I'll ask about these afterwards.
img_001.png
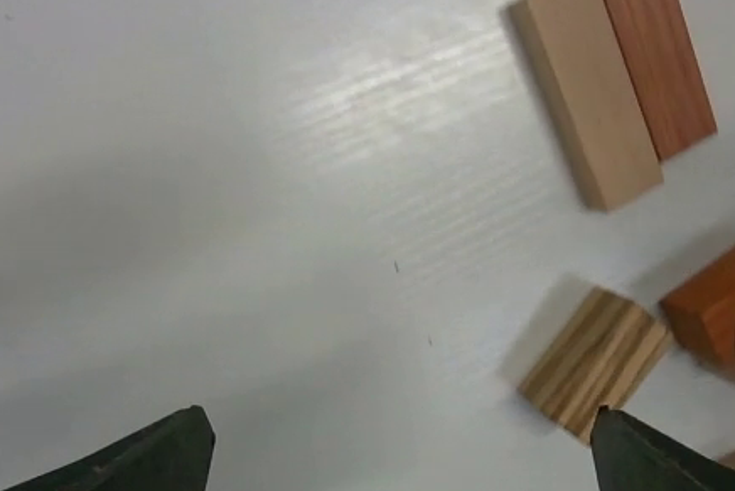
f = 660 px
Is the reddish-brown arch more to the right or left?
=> right
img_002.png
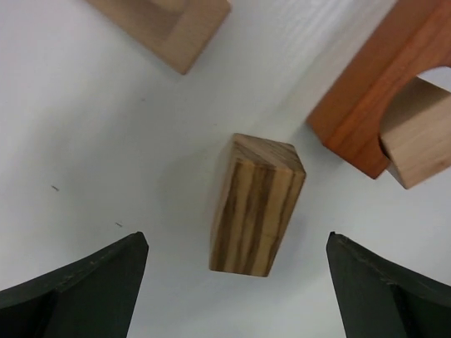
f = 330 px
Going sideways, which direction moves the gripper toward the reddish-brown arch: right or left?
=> right
